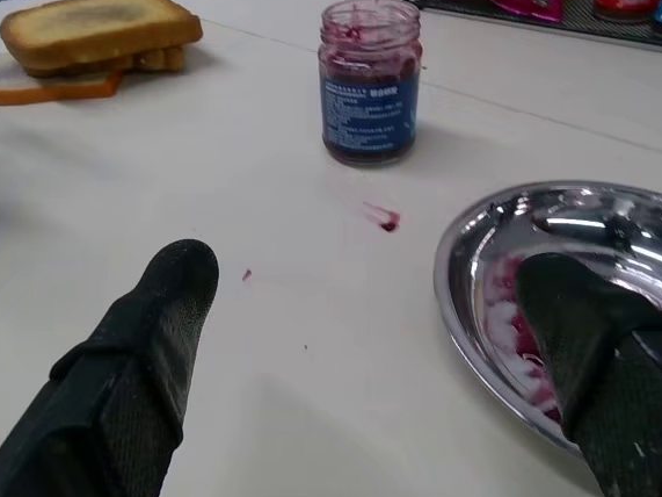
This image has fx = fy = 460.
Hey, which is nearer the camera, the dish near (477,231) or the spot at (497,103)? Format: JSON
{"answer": "dish near (477,231)"}

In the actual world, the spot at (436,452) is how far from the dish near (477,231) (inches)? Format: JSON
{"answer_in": 3.9}

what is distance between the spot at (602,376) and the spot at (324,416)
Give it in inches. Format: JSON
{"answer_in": 4.3}

